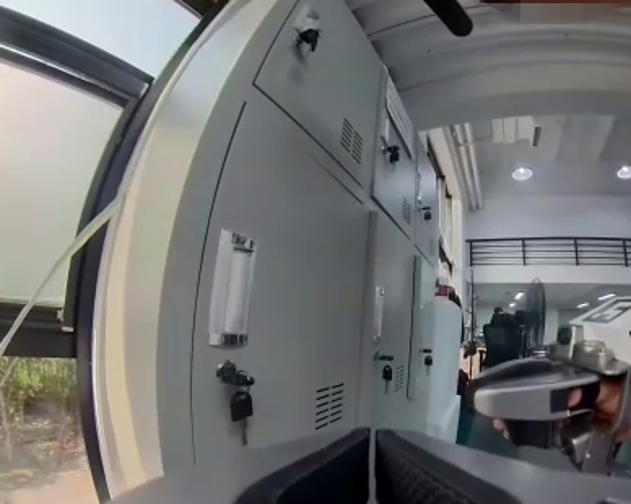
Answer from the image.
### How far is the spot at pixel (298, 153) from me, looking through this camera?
Around 33.0 cm

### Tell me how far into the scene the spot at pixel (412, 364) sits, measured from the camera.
Around 59.7 cm

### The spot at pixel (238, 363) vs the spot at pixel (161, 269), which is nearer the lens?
The spot at pixel (161, 269)

